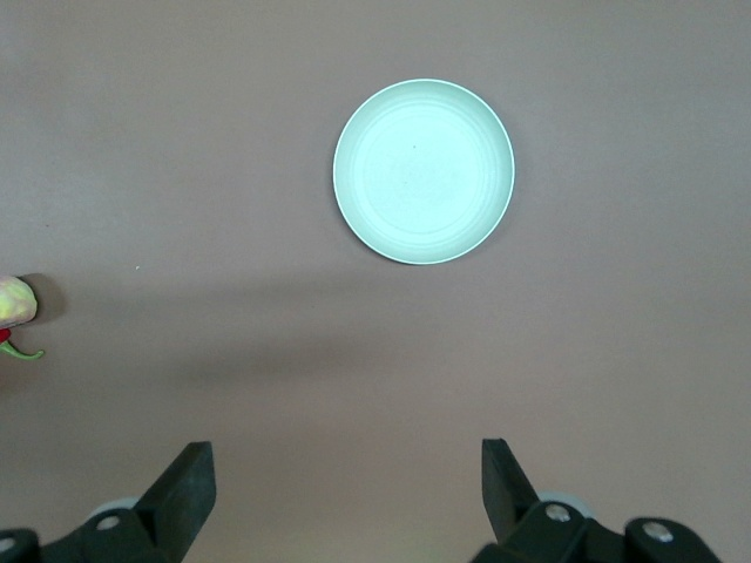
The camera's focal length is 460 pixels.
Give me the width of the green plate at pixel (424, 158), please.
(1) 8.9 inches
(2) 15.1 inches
(1) 8.9 inches
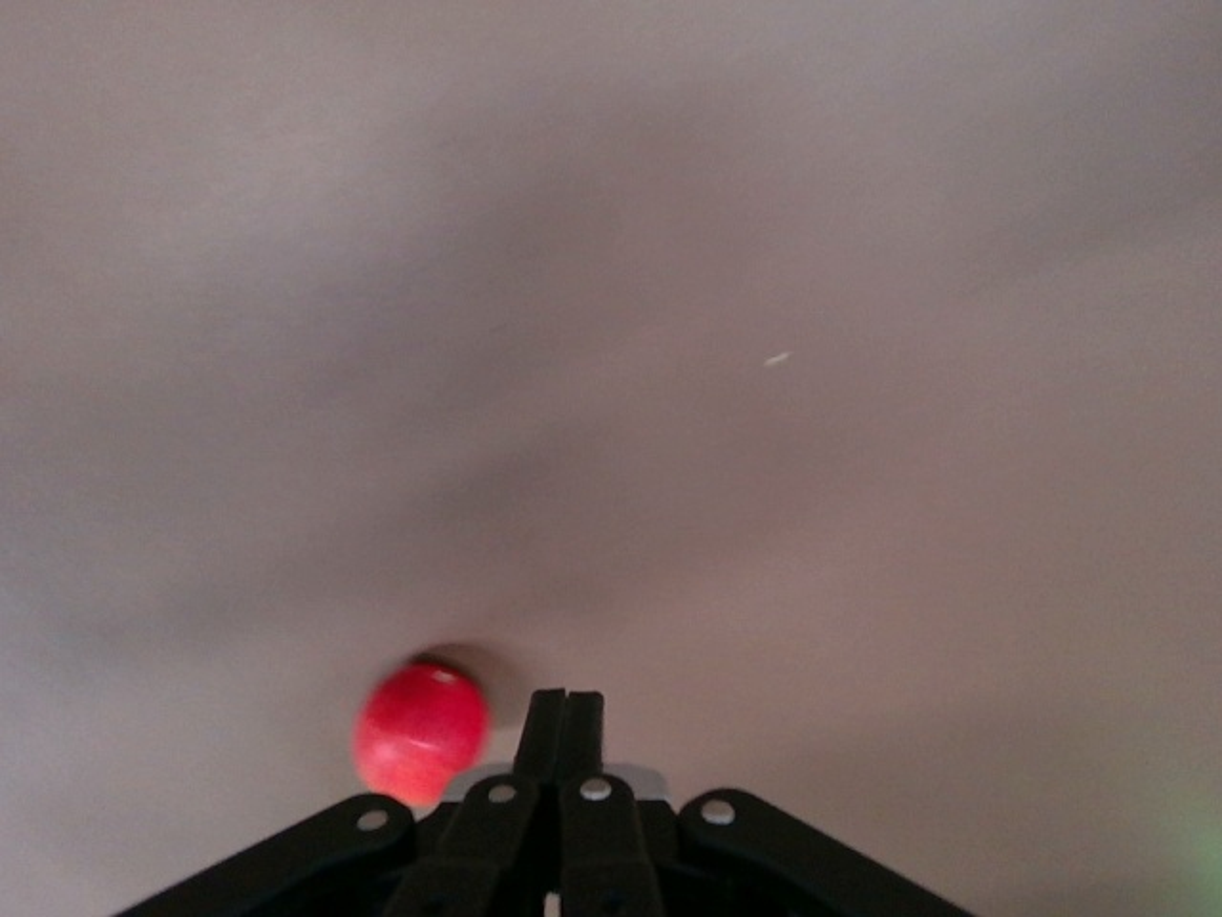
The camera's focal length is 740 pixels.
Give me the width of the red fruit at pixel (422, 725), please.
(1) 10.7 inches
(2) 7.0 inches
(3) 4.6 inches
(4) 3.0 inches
(4) 3.0 inches
